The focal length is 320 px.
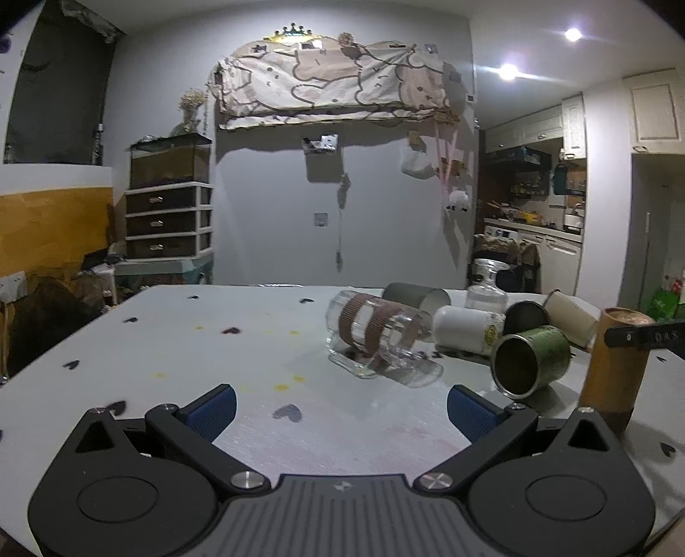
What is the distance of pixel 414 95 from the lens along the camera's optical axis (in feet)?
3.458

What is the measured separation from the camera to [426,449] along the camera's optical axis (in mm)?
252

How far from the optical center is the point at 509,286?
1.398 meters

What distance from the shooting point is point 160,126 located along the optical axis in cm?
106.5

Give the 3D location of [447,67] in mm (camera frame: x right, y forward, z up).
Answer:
(456, 1025, 1067)

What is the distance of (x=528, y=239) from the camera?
2.323 meters

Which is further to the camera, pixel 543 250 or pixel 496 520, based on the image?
pixel 543 250

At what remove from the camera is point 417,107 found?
42.20 inches

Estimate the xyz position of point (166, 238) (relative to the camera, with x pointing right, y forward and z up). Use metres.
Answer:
(-0.649, 1.033, 0.275)

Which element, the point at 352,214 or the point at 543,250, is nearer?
the point at 352,214

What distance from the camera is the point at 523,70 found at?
1.323 m

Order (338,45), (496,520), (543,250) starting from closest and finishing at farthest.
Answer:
(496,520), (338,45), (543,250)

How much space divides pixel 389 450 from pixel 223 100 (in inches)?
52.73

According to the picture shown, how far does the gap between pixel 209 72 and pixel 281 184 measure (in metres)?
0.652

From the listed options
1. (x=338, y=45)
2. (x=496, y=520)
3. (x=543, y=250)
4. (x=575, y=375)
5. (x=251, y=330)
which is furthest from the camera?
(x=543, y=250)

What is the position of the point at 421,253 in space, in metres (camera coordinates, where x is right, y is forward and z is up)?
(0.334, 1.308, 0.253)

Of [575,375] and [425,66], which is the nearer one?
[575,375]

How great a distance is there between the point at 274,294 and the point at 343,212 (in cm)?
70.7

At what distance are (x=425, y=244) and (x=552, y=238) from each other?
1.445m

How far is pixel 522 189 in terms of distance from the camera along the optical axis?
290.6cm

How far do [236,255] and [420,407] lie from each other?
3.816ft

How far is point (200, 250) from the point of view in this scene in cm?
111.7

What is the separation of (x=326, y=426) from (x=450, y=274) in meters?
1.199
